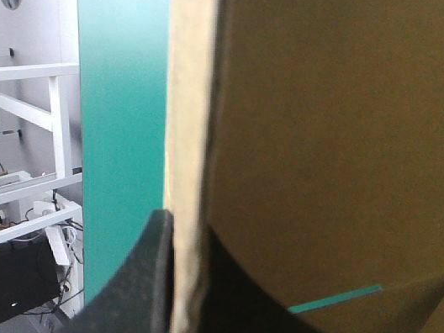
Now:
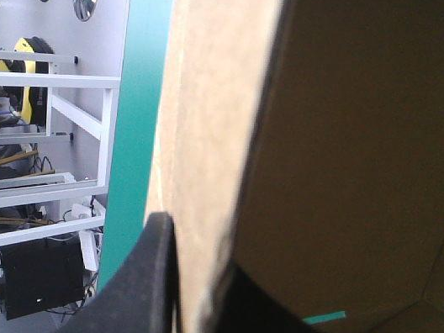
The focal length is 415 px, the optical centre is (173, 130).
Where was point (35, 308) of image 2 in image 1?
[11, 313]
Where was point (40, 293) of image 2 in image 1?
[14, 298]
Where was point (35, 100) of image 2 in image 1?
out of view
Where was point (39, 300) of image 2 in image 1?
[13, 305]
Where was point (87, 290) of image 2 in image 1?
[62, 286]
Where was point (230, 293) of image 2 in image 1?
on the gripper
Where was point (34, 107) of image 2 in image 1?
out of view
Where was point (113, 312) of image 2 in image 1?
on the gripper
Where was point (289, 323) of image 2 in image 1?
on the gripper
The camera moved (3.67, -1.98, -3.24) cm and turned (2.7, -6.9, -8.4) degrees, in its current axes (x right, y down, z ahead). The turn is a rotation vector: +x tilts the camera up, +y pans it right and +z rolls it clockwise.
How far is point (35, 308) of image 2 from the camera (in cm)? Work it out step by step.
In image 1: (11, 313)
Lens distortion: small
Corrected for the turn = (11, 313) rotated by (-2.7, 6.9, 8.4) degrees = (38, 307)
Shift in x = 38 - 35 = 3 px, too small to triangulate
Estimated depth ≈ 290.4 cm
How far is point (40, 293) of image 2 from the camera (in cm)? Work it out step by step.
In image 1: (14, 298)
Lens distortion: small
Corrected for the turn = (14, 298) rotated by (-2.7, 6.9, 8.4) degrees = (43, 293)
Shift in x = 43 - 40 = 3 px, too small to triangulate
Estimated depth ≈ 292.6 cm
